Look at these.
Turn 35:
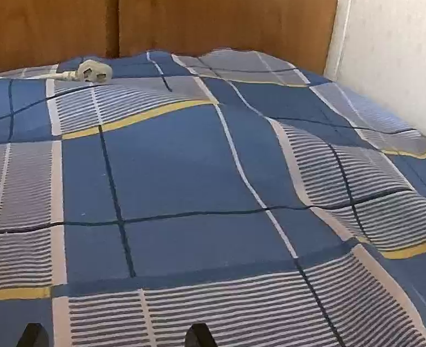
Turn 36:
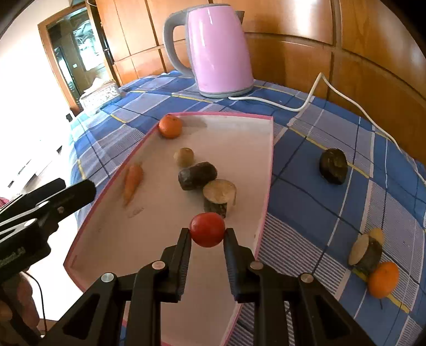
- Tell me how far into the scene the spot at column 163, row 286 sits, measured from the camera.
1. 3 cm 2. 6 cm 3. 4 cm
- 2
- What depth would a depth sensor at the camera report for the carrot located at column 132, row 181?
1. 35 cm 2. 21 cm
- 2
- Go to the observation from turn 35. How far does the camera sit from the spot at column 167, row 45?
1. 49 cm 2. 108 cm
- 1
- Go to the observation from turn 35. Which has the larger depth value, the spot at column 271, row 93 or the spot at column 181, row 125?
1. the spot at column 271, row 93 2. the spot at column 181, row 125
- 1
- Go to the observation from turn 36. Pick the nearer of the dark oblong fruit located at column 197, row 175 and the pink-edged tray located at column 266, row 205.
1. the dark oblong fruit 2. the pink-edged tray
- 2
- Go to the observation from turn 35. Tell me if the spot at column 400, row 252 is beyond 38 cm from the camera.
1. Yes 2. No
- 2
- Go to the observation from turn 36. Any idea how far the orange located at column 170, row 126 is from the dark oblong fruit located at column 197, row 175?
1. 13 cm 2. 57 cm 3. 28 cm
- 1
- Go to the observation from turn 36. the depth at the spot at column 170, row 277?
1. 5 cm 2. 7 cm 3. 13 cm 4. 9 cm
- 2
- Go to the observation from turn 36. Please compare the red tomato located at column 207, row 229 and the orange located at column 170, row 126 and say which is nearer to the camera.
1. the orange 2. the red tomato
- 2
